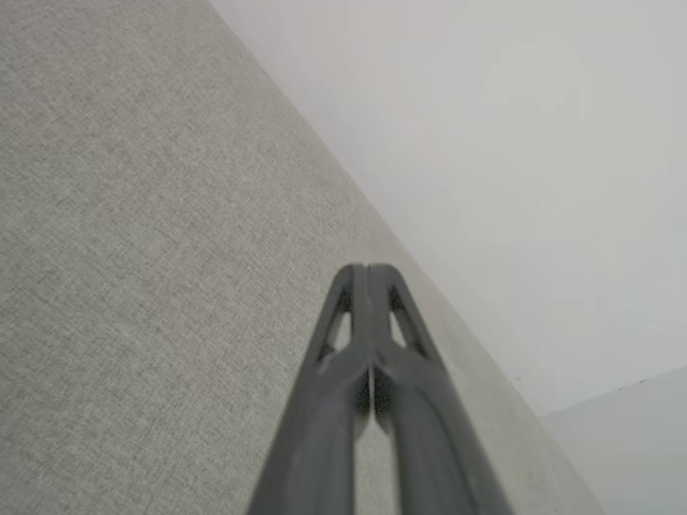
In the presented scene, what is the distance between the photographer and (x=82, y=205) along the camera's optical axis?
217mm

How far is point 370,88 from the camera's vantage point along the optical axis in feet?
1.97

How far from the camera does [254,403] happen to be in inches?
9.64

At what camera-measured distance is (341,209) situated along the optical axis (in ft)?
1.33

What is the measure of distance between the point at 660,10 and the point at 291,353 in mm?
513

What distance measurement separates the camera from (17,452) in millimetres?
167

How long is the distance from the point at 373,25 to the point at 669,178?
40.5 cm

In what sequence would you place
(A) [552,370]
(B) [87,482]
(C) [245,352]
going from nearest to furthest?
(B) [87,482] < (C) [245,352] < (A) [552,370]

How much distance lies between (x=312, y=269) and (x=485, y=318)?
0.53m

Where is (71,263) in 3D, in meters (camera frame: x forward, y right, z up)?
(0.203, -0.101, -0.002)

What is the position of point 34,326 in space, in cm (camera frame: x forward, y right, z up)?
(18.5, -10.3, -2.3)

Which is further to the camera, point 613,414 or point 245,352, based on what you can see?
point 613,414

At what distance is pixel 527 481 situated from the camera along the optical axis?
45.6 cm

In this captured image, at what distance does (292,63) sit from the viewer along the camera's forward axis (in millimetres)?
595

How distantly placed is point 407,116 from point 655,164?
30.5 centimetres

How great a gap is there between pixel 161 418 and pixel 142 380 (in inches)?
0.63

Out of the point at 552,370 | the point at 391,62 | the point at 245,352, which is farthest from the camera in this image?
the point at 552,370

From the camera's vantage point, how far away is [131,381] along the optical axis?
203 millimetres

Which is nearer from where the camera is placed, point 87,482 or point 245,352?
point 87,482

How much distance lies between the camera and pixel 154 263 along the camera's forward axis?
234 millimetres

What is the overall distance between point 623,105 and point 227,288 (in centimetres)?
51.9

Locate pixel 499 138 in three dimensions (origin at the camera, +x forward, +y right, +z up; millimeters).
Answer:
(618, 189, 143)

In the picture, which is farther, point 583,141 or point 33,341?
point 583,141
